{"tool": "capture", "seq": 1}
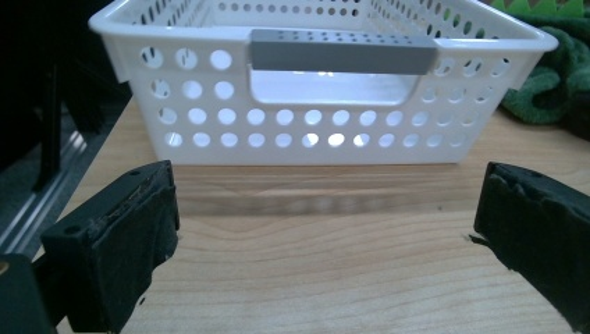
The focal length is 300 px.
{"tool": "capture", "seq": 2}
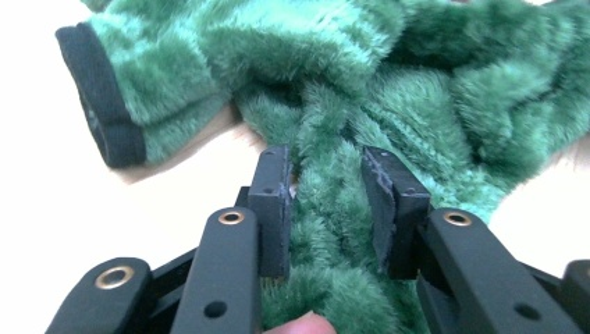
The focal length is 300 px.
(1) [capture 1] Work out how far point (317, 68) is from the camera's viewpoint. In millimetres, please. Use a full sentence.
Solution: From where the picture was taken, point (317, 68) is about 128 mm away.
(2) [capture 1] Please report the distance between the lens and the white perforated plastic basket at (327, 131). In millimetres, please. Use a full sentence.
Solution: The white perforated plastic basket at (327, 131) lies at roughly 168 mm from the camera.
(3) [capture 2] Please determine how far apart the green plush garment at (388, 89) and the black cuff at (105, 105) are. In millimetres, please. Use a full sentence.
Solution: The black cuff at (105, 105) lies at a distance from the green plush garment at (388, 89) of about 107 mm.
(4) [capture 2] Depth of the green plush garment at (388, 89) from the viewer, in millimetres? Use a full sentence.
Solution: From the lens, the green plush garment at (388, 89) is about 118 mm away.
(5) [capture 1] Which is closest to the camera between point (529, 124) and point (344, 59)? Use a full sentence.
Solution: Looking at point (529, 124) and point (344, 59), the camera sits closer to point (344, 59).
